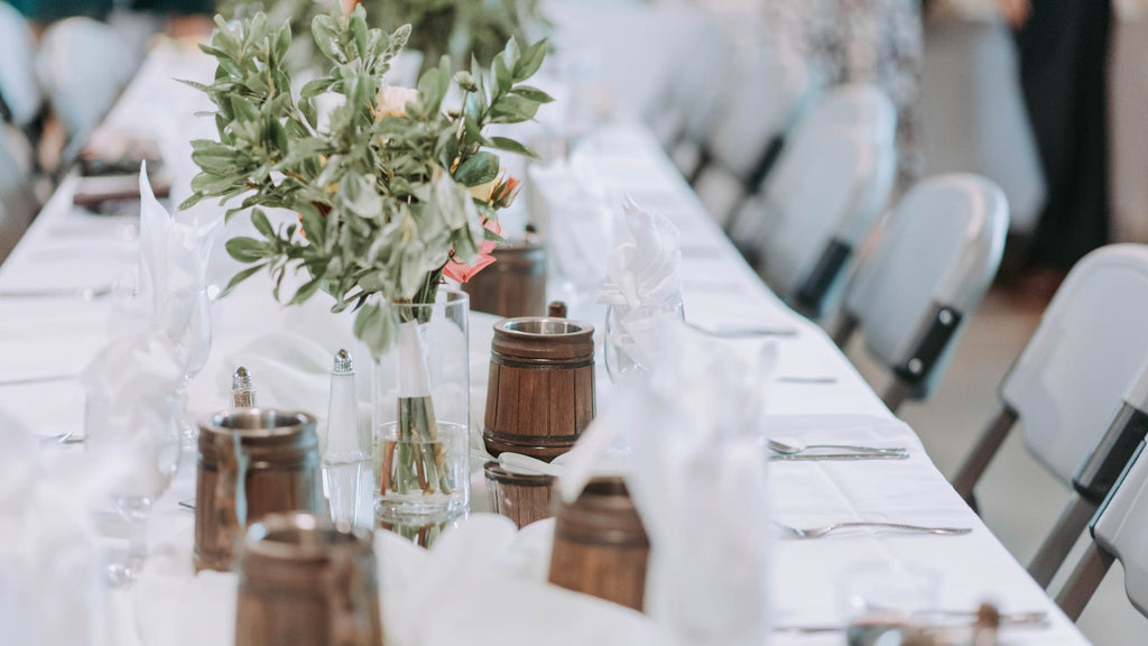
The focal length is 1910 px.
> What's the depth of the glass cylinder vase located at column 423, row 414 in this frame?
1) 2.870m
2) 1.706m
2
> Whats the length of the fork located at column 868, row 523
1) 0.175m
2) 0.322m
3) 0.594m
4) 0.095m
1
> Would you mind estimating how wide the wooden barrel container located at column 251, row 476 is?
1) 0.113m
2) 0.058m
1
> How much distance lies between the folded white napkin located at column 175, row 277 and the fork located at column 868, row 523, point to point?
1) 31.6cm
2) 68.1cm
2
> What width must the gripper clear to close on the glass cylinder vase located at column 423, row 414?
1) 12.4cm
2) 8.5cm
2
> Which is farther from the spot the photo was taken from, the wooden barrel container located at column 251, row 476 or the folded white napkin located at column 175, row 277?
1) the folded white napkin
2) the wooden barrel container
1
